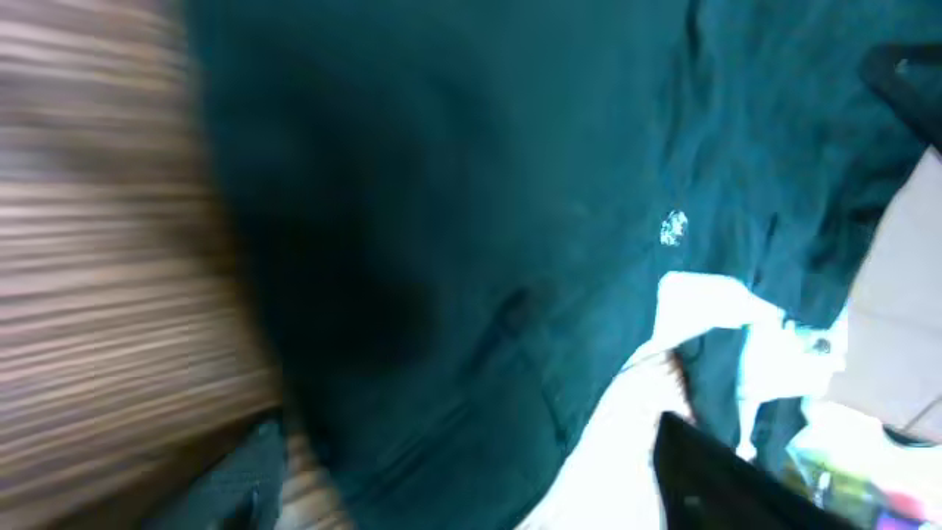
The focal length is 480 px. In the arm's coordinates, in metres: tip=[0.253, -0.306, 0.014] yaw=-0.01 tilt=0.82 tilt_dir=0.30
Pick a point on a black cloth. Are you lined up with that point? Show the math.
Black cloth: at (486, 221)
Spot straight below the gripper: (377, 383)
Offset right in the picture ≈ 0.041 m
Offset up in the picture ≈ 0.036 m
Picture right, in the arm's axes = (cos(yaw), sin(yaw)) = (cos(-0.01), sin(-0.01)) = (1.000, -0.010)
Picture up, in the arm's axes = (-sin(yaw), cos(yaw)) = (0.010, 1.000)
Move = offset right * picture right + offset up * picture up = 0.041 * (1.000, -0.010) + 0.036 * (0.010, 1.000) = (0.041, 0.036) m
Goal = tip + move = (0.253, -0.306) + (0.041, 0.036) = (0.294, -0.270) m
Length of the move = sqrt(0.041^2 + 0.036^2) = 0.055 m
Lined up (within 0.02 m)? 0.055 >= 0.02, so no
